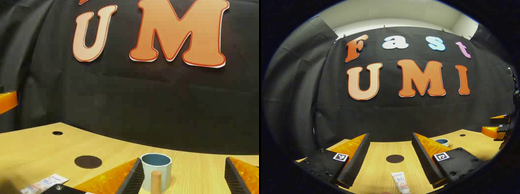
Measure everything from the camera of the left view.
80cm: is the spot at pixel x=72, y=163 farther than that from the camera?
Nope.

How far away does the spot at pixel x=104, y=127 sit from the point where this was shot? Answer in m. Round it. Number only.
0.79

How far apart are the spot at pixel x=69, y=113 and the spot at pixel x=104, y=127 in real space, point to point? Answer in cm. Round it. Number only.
27

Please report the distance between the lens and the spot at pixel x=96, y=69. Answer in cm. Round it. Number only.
74

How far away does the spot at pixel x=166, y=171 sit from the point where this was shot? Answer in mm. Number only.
337

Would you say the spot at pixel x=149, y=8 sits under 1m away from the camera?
Yep.

